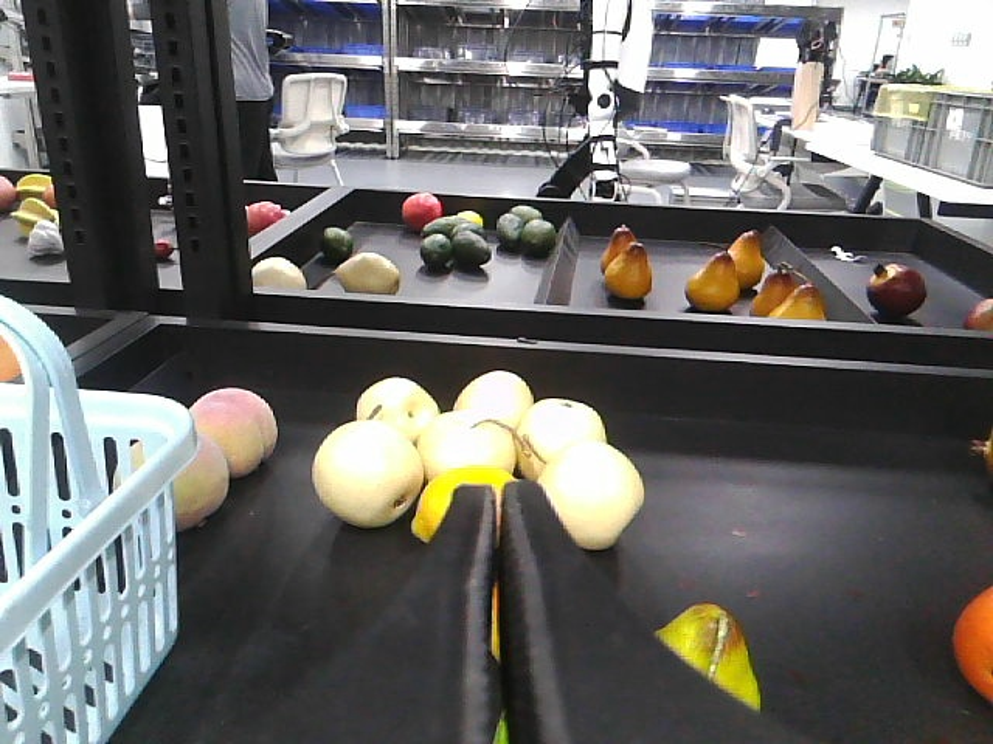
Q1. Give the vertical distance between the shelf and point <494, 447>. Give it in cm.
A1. 5.5

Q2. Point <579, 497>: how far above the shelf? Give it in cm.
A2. 5.3

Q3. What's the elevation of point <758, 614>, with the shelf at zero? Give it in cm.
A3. 0.0

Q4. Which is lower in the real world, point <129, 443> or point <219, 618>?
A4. point <219, 618>

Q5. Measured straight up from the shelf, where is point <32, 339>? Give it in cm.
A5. 23.6

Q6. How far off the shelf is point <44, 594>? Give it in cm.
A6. 14.6

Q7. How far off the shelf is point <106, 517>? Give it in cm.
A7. 15.2

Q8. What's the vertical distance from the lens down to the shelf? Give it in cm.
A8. 36.2

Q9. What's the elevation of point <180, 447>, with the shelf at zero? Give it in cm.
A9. 15.0

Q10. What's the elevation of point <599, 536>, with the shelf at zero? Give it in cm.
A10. 2.5

